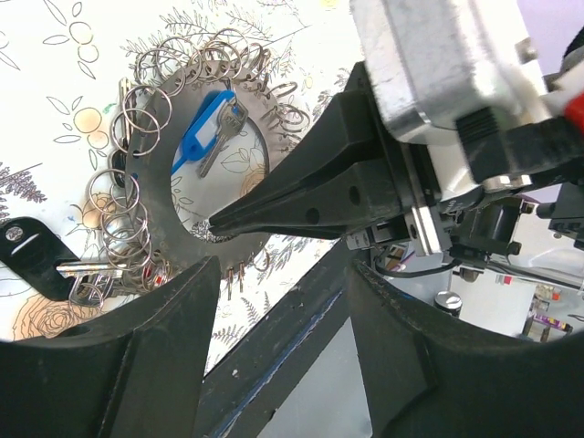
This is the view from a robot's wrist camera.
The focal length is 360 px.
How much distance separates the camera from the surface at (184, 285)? ~10.7cm.
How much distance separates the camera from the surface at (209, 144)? ~21.7cm.
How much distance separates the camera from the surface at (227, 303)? ~27.0cm.
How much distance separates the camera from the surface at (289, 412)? ~39.2cm.
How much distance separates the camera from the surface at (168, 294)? ~9.9cm.
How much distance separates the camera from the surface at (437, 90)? ~7.6cm.
